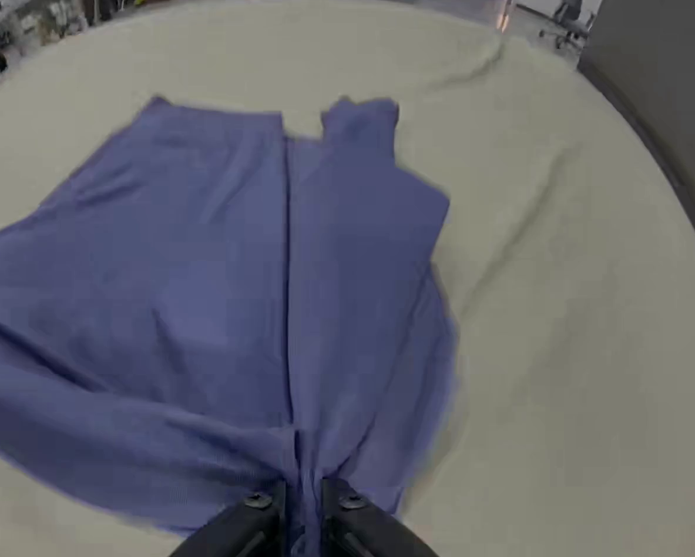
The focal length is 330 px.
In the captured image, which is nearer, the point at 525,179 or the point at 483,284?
the point at 483,284

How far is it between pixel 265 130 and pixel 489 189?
0.687 ft

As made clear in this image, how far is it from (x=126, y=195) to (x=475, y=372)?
0.876 ft

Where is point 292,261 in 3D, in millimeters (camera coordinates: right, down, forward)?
(-29, -9, 177)

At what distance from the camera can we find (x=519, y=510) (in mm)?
161

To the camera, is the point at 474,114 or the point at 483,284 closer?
the point at 483,284

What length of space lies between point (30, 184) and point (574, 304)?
0.583 m

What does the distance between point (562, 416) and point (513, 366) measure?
0.054 meters

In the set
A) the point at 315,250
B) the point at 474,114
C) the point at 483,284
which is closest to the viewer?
the point at 315,250

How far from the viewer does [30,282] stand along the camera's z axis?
15.3 centimetres

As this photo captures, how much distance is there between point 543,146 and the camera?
0.379 m

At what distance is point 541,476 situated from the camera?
17.3cm

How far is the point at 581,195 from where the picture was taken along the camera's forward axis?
336 millimetres

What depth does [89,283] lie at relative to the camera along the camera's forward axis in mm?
160

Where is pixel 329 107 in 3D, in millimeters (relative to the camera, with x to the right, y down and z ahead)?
(-15, -195, 353)

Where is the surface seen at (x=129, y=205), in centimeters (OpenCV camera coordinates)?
(-14.4, -5.5, 19.2)

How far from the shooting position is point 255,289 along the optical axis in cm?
17.1

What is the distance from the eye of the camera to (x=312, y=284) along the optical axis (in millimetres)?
178

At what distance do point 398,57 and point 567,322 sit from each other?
0.462 meters

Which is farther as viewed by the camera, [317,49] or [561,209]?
[317,49]

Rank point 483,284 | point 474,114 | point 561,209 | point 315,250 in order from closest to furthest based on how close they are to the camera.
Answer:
point 315,250 → point 483,284 → point 561,209 → point 474,114

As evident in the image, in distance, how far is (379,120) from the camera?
332mm

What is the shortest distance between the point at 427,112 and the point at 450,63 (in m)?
0.222
